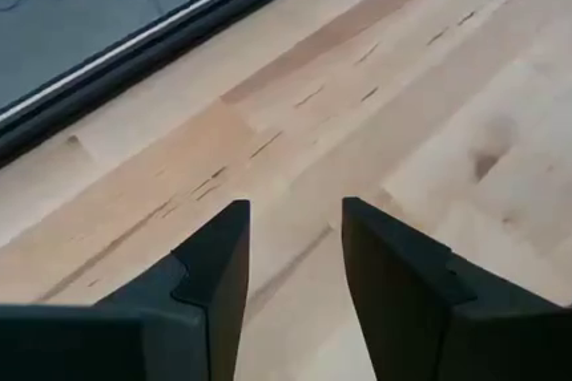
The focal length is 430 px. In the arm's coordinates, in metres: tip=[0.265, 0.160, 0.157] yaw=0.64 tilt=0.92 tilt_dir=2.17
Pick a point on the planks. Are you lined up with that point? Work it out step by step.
Planks: at (361, 155)
Going straight down, the gripper lands at: (264, 334)
Gap right in the picture: about 0.071 m
Gap up in the picture: about 0.119 m
Picture right, in the arm's axes = (cos(yaw), sin(yaw)) = (cos(0.64), sin(0.64)) = (0.802, 0.597)
Picture up, in the arm's axes = (-sin(yaw), cos(yaw)) = (-0.597, 0.802)
Move = gap right * picture right + gap up * picture up = 0.071 * (0.802, 0.597) + 0.119 * (-0.597, 0.802) = (-0.014, 0.138) m
Target = tip + move = (0.265, 0.160) + (-0.014, 0.138) = (0.251, 0.298) m
Distance to move = sqrt((-0.014)^2 + 0.138^2) = 0.139 m
Lined up (within 0.02 m)? 0.139 >= 0.02, so no
